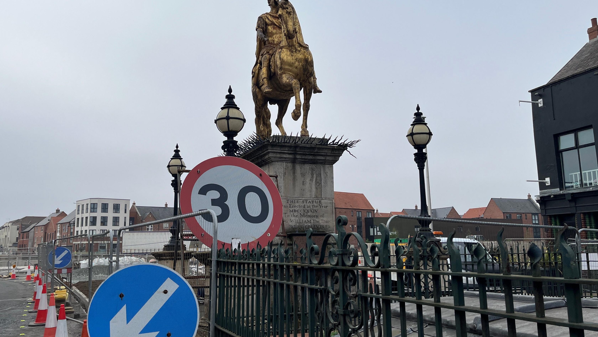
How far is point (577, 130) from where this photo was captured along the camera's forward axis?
24.4 meters

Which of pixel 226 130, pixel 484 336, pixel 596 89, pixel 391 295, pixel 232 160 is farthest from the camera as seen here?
pixel 596 89

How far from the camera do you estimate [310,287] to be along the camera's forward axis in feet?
10.0

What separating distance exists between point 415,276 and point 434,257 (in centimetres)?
25

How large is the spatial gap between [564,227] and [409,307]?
15.2 feet

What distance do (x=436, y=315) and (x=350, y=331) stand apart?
29.3 inches

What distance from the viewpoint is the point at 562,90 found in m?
25.1

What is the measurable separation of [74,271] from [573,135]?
83.4 ft

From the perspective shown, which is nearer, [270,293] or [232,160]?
[270,293]

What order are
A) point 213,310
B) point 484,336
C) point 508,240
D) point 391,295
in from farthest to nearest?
point 508,240, point 213,310, point 391,295, point 484,336

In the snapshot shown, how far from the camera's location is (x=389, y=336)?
2.36 meters

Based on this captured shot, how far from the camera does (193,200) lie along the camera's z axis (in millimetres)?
4650

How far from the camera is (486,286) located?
72.4 inches

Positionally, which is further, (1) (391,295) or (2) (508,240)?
(2) (508,240)

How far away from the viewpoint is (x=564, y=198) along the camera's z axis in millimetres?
24452

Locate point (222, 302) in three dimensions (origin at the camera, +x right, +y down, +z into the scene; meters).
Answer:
(-0.73, 1.29, 4.47)

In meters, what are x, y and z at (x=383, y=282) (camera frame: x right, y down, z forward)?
(0.44, 0.59, 2.44)

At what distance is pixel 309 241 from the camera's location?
10.00 ft

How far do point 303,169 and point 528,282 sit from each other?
4.83 metres

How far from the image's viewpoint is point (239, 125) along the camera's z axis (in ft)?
25.8

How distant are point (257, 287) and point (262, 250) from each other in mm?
285

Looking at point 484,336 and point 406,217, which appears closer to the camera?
point 484,336

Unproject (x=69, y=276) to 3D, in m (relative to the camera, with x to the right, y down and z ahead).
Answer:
(-8.89, 4.18, 17.80)
